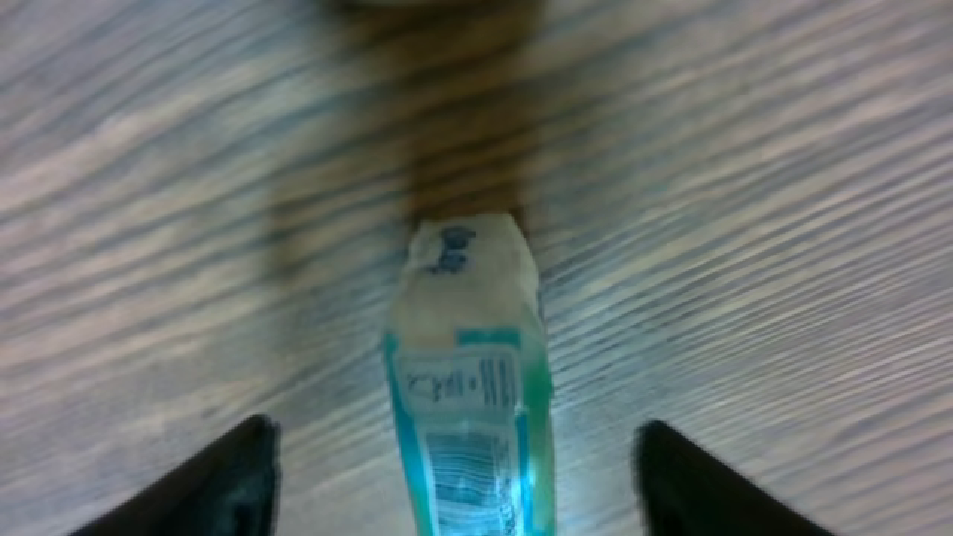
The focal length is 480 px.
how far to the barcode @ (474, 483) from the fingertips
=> 1.6cm
